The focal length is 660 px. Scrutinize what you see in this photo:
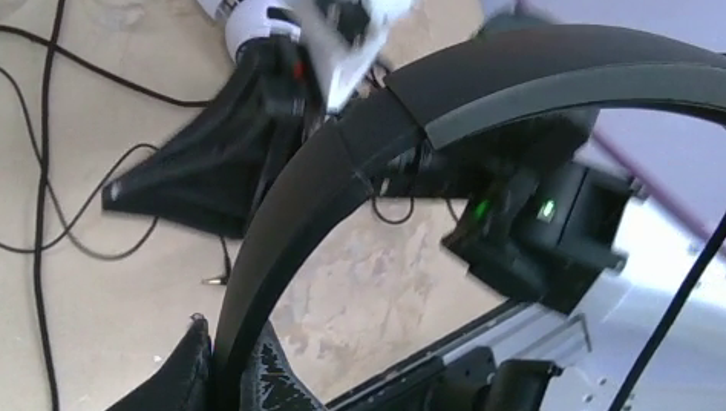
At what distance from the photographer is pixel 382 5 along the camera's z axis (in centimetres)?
27.8

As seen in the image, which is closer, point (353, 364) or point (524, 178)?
point (524, 178)

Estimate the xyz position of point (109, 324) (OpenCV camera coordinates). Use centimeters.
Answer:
(-18.5, 8.7, 45.9)

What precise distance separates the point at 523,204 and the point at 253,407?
282mm

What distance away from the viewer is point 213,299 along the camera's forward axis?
0.522 meters

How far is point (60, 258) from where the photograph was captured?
0.441m

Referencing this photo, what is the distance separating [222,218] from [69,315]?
17.2 centimetres

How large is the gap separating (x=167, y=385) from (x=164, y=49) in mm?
468

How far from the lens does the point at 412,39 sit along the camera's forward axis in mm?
737

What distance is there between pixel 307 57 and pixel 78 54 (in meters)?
0.244

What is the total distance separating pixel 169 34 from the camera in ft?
1.727

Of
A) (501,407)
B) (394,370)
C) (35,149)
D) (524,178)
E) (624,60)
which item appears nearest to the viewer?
(624,60)

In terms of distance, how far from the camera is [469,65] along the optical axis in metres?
0.099

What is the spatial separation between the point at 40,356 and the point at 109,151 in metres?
0.157

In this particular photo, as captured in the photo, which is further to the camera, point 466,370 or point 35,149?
point 466,370

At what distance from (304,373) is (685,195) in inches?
18.41

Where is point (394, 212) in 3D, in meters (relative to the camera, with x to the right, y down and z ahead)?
(0.029, 0.007, 0.680)

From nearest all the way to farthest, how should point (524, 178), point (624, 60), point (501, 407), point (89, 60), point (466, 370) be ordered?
point (624, 60)
point (524, 178)
point (89, 60)
point (501, 407)
point (466, 370)

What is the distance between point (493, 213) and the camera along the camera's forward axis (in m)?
0.352

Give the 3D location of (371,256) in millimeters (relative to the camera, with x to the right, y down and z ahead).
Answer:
(6, 50, 651)

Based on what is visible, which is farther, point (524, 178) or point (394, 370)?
point (394, 370)

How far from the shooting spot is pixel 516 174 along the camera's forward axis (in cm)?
33.8

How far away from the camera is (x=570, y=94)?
0.312 feet
